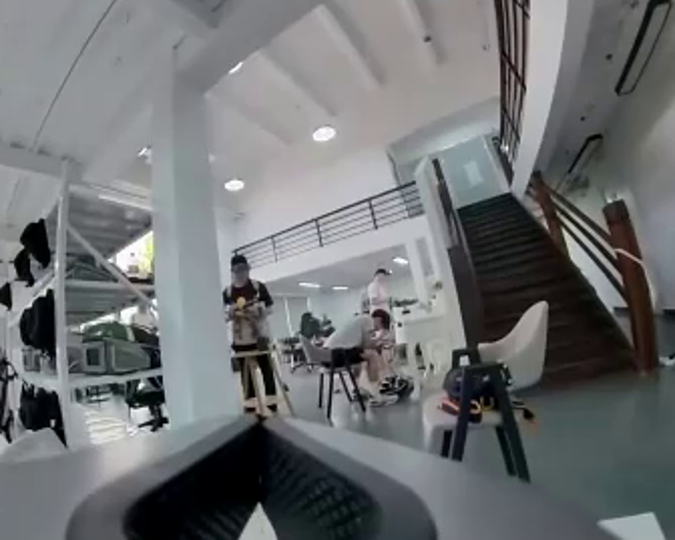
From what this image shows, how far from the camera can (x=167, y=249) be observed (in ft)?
3.967

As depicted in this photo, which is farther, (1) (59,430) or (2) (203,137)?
(2) (203,137)

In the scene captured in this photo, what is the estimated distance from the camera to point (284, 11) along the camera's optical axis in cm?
120.5

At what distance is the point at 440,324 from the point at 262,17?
2.688 metres

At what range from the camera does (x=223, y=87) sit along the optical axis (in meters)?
4.845

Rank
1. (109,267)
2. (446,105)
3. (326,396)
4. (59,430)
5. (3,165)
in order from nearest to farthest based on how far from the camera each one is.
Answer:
(59,430) < (109,267) < (3,165) < (326,396) < (446,105)

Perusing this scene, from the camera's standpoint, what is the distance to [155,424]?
231.4cm

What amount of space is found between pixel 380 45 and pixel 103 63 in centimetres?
559.1

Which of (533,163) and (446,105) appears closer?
(533,163)

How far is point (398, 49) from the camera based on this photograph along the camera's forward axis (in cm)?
545.5

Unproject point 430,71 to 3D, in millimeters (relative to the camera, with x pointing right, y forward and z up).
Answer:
(2253, 6145, 4374)

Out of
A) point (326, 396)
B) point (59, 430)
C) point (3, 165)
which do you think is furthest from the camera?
point (326, 396)

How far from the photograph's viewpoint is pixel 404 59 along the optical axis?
5737 mm

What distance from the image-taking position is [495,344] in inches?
51.73

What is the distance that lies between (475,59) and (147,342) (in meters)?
7.799

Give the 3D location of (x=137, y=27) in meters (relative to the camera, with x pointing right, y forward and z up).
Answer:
(-1.048, 1.178, 1.404)

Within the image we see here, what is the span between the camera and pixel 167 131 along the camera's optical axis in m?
1.309

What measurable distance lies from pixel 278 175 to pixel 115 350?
689.8 centimetres

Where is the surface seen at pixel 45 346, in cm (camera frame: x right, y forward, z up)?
(-111.7, 81.6, -31.4)

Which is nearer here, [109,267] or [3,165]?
[109,267]

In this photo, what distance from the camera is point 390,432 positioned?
2.098m

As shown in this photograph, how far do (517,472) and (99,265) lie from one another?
204.6 centimetres

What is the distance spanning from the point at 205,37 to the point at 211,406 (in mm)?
1849
